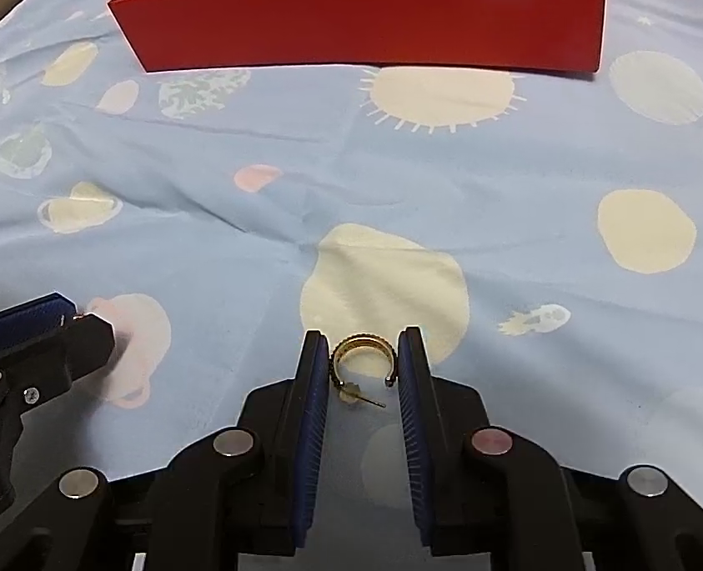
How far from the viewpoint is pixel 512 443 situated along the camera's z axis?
79 millimetres

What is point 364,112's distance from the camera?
0.650 feet

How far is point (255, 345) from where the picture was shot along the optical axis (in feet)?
0.511

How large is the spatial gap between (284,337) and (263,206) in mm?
49

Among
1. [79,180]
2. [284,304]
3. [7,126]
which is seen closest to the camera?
[284,304]

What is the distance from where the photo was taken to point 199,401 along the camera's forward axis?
149mm

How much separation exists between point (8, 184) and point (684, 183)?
0.311 m

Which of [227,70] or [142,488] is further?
[227,70]

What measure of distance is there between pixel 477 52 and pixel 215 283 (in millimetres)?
137

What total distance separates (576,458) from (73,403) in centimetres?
15.7

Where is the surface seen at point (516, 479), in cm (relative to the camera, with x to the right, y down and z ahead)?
(2.4, 3.0, 7.1)

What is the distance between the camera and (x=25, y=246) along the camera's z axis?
0.201m

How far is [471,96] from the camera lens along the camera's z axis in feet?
0.625

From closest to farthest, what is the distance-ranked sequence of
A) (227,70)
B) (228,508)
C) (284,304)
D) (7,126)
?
1. (228,508)
2. (284,304)
3. (227,70)
4. (7,126)

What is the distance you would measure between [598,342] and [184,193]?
15.3 cm

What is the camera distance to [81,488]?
70 mm

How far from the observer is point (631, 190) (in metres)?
0.154

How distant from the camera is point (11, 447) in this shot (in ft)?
0.335

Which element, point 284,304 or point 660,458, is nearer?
point 660,458

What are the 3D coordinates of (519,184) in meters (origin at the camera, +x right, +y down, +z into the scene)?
(0.057, -0.033, 0.165)

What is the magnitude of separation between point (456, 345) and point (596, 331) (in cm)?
4.0

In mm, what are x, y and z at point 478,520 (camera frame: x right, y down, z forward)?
(18, 35, 69)

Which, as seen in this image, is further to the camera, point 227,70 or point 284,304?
point 227,70
